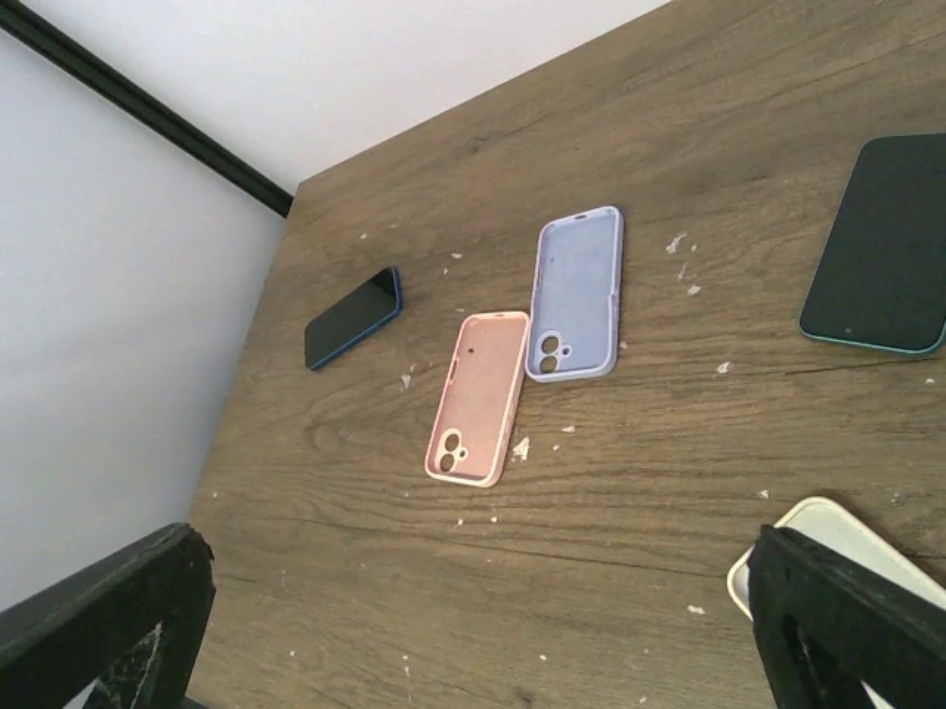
After a pan to centre the teal-edged phone at (880, 244) that stops halfway, on which side of centre does the teal-edged phone at (880, 244) remain, right or left? Answer in JSON. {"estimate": "right"}
Should the gripper head left in the camera's view if it wants to get sideways closer to the teal-edged phone at (880, 244)? Answer in JSON. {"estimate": "no"}
